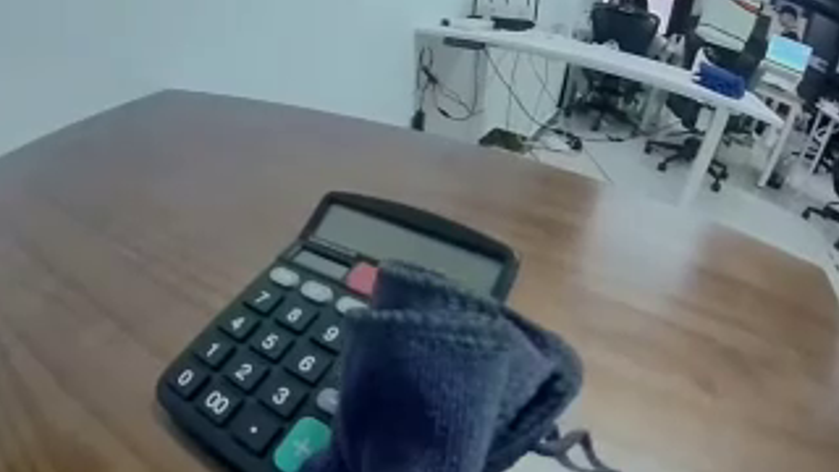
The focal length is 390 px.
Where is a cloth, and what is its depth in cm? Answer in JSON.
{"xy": [452, 389], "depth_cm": 7.8}
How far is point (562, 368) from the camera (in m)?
0.10
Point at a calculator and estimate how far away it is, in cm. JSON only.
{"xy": [255, 389], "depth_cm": 15.2}
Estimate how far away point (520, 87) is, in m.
2.11
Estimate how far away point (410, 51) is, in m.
1.27
